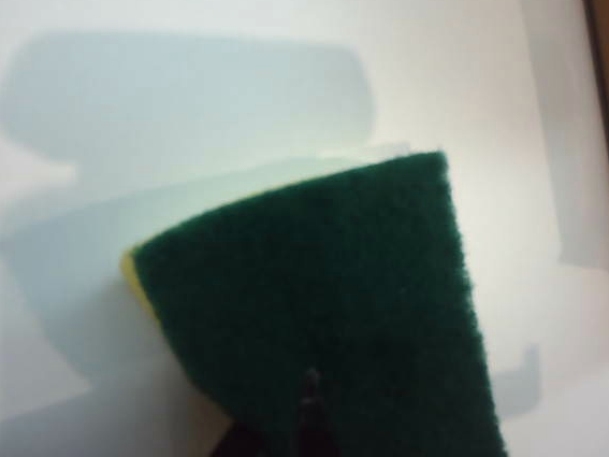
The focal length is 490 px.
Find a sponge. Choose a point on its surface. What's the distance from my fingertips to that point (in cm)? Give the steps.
Where the fingertips would meet: pixel (285, 395), depth ~ 9.5 cm
Sponge: pixel (335, 274), depth ~ 9.6 cm
Ahead = object depth - fingertip depth = 9.6 - 9.5 = 0.1 cm
Right of the fingertips ~ 1.0 cm
Down from the fingertips ~ -2.3 cm
Total distance = sqrt(ahead**2 + right**2 + down**2) = sqrt(0.1**2 + 1.0**2 + (-2.3)**2) = 2.5 cm
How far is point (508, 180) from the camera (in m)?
0.15
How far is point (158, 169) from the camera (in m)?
0.11
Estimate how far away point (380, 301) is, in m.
0.10
